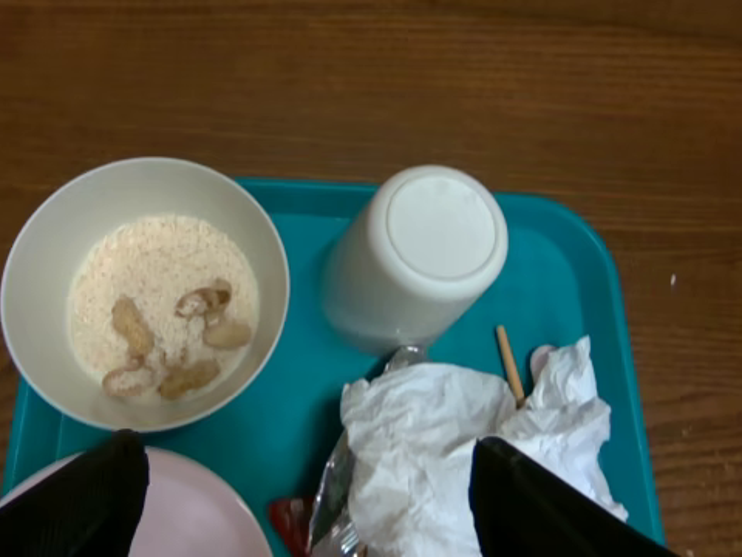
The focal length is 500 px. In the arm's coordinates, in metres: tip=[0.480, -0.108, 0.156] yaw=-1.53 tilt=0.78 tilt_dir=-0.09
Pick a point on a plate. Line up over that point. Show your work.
Plate: at (197, 519)
Spot straight below the gripper: (266, 449)
Gap right in the image ≈ -0.029 m
Gap up in the image ≈ -0.028 m
Image right, in the arm's axes = (cos(yaw), sin(yaw)) = (cos(-1.53), sin(-1.53)) = (0.041, -0.999)
Image up, in the arm's axes = (-sin(yaw), cos(yaw)) = (0.999, 0.041)
Move = gap right × image right + gap up × image up = -0.029 × (0.041, -0.999) + (-0.028) × (0.999, 0.041) = (-0.029, 0.028) m
Goal = tip + move = (0.480, -0.108) + (-0.029, 0.028) = (0.451, -0.080) m
Distance to move = √((-0.029)² + 0.028²) = 0.040 m
Lined up already (within 0.02 m)? 0.040 ≥ 0.02, so no
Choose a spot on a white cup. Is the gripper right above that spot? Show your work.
White cup: at (418, 257)
Spot straight below the gripper: (266, 449)
Gap right in the image ≈ 0.050 m
Gap up in the image ≈ 0.070 m
Image right, in the arm's axes = (cos(yaw), sin(yaw)) = (cos(-1.53), sin(-1.53)) = (0.041, -0.999)
Image up, in the arm's axes = (-sin(yaw), cos(yaw)) = (0.999, 0.041)
Move = gap right × image right + gap up × image up = 0.050 × (0.041, -0.999) + 0.070 × (0.999, 0.041) = (0.072, -0.047) m
Goal = tip + move = (0.480, -0.108) + (0.072, -0.047) = (0.552, -0.155) m
Distance to move = √(0.072² + (-0.047)²) = 0.086 m
Lined up (within 0.02 m)? 0.086 ≥ 0.02, so no
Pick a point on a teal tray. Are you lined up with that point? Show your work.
Teal tray: at (263, 441)
Spot straight below the gripper: (266, 449)
Gap right in the image ≈ -0.002 m
Gap up in the image ≈ 0.004 m
Image right, in the arm's axes = (cos(yaw), sin(yaw)) = (cos(-1.53), sin(-1.53)) = (0.041, -0.999)
Image up, in the arm's axes = (-sin(yaw), cos(yaw)) = (0.999, 0.041)
Move = gap right × image right + gap up × image up = -0.002 × (0.041, -0.999) + 0.004 × (0.999, 0.041) = (0.004, 0.002) m
Goal = tip + move = (0.480, -0.108) + (0.004, 0.002) = (0.484, -0.106) m
Distance to move = √(0.004² + 0.002²) = 0.004 m
Lined up (within 0.02 m)? 0.004 < 0.02, so yes
